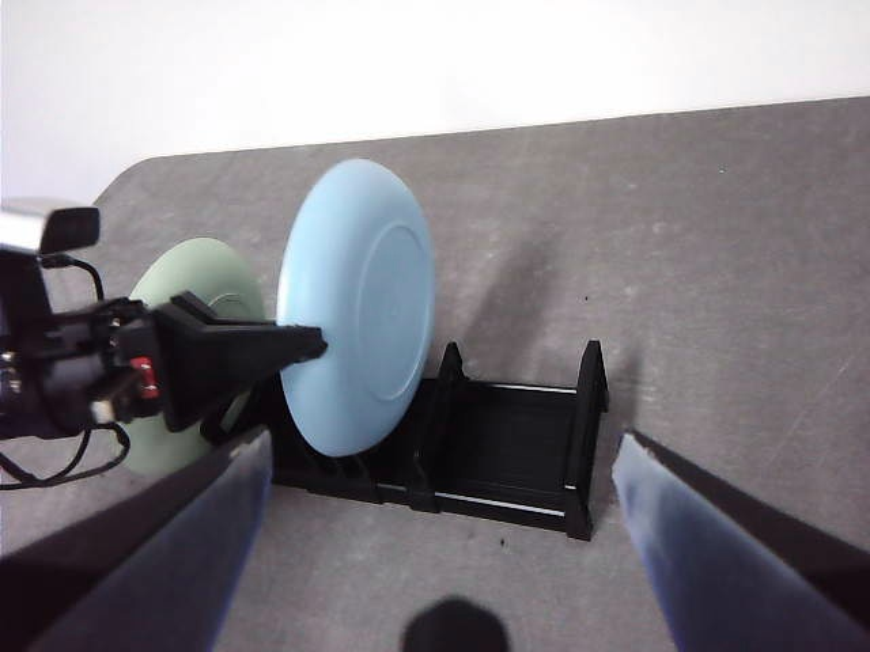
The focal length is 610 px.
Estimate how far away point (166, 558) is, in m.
0.088
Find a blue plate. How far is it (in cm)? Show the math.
Pixel: (360, 326)
Edge pixels: (355, 159), (355, 454)
Size in pixels = 454 - 159 = 295 px
True size ≈ 19.4 cm
Depth = focal length * true size / size in pixels = 610 * 19.4 / 295 = 40.1 cm
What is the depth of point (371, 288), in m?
0.387
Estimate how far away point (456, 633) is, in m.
0.418
